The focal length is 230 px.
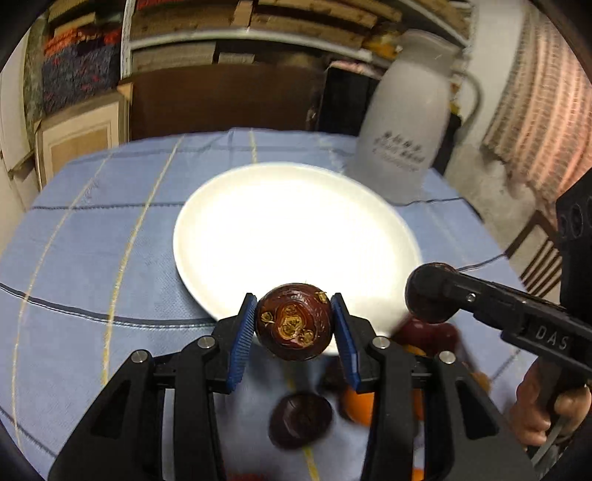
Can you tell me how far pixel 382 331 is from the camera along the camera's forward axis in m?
0.159

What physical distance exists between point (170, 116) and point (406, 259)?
103.6 cm

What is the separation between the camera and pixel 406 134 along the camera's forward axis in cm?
27.8

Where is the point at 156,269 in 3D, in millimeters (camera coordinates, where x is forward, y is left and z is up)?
(200, 138, -26)

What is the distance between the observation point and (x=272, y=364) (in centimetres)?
16.1

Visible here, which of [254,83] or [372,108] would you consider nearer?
[372,108]

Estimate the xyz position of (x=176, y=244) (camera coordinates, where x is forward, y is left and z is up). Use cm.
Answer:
(18.0, 10.1, -0.1)

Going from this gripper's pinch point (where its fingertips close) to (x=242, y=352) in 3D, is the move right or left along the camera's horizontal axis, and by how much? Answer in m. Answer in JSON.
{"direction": "left", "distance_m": 0.020}

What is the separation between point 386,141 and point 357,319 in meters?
0.300

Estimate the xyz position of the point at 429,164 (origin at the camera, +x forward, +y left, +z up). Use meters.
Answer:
(0.315, -0.228, 0.133)

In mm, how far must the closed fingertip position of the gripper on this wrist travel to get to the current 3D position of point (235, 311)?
57

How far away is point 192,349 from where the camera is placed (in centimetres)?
7.1

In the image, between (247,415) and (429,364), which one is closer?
(429,364)

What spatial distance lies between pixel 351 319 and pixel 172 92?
106.8cm

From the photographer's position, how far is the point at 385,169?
1.071ft

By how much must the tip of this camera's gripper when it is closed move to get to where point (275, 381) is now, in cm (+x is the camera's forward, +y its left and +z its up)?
(2.1, 1.3, -7.1)

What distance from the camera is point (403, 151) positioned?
0.969ft

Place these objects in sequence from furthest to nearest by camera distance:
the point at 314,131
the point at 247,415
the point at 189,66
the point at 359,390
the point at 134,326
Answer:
1. the point at 314,131
2. the point at 189,66
3. the point at 134,326
4. the point at 247,415
5. the point at 359,390

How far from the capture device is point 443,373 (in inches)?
2.19

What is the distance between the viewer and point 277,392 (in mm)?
146

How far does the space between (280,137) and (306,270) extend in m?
0.353

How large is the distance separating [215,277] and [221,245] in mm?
42

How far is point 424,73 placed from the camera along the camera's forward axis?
0.716 feet

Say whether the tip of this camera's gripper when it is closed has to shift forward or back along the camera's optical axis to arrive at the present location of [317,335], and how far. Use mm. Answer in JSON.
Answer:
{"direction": "back", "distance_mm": 31}

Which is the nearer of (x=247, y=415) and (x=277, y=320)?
(x=277, y=320)

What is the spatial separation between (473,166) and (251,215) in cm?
160.1

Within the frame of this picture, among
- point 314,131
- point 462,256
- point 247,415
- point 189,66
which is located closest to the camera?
point 247,415
